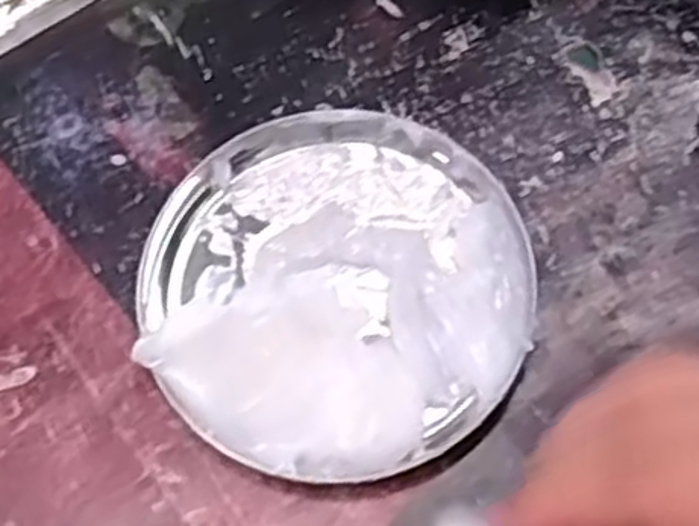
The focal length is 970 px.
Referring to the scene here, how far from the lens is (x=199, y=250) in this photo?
344mm

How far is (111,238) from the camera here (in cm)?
34.8

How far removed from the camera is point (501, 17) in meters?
0.39

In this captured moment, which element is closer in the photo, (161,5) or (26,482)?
(26,482)

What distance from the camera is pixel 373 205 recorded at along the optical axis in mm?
350

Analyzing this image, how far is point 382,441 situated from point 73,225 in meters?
0.14

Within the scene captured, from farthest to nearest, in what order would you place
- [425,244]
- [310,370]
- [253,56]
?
[253,56]
[425,244]
[310,370]

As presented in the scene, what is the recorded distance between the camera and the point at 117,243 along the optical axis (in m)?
0.35

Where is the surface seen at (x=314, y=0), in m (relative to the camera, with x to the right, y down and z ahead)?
(-0.015, -0.108, 0.390)

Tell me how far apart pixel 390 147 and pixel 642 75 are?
0.10 meters

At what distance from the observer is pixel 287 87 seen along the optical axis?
0.37m

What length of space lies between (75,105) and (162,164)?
0.148 feet

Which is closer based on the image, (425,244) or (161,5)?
(425,244)

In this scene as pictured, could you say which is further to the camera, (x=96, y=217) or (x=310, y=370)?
(x=96, y=217)

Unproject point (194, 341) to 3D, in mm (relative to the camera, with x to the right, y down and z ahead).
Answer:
(-48, 23, 307)

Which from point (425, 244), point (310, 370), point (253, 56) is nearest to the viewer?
point (310, 370)

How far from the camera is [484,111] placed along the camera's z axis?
14.43 inches

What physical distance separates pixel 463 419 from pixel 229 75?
16.0cm

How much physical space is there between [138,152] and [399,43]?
11.1 cm

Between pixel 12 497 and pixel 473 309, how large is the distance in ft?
0.51

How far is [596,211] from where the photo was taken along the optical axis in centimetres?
34.7

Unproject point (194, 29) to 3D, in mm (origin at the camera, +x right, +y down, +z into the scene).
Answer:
(-63, -95, 386)

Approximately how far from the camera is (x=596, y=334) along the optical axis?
0.33 metres
